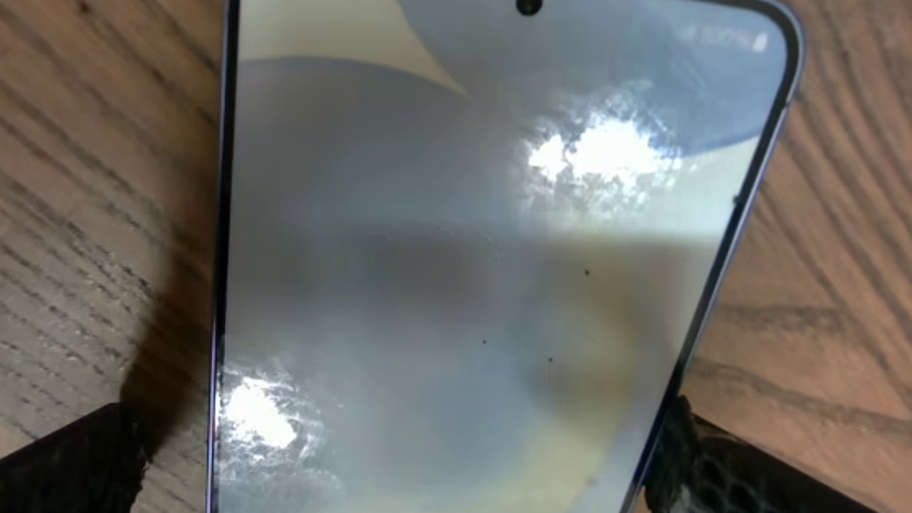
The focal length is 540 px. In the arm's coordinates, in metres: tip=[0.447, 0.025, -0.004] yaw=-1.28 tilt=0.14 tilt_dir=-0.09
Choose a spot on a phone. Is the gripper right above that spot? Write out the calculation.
Phone: at (505, 110)
Where the gripper would land: (396, 426)
Error right in the picture: about 0.016 m
Error up in the picture: about 0.056 m
Picture right, in the arm's axes = (cos(yaw), sin(yaw)) = (cos(-1.28), sin(-1.28)) = (0.287, -0.958)
Picture up, in the arm's axes = (-sin(yaw), cos(yaw)) = (0.958, 0.287)
Move = error right * picture right + error up * picture up = 0.016 * (0.287, -0.958) + 0.056 * (0.958, 0.287) = (0.058, 0.001) m
New position = tip + move = (0.447, 0.025) + (0.058, 0.001) = (0.505, 0.026) m
Length of the move = sqrt(0.058^2 + 0.001^2) = 0.058 m
Lined up (within 0.02 m)? 0.058 >= 0.02, so no
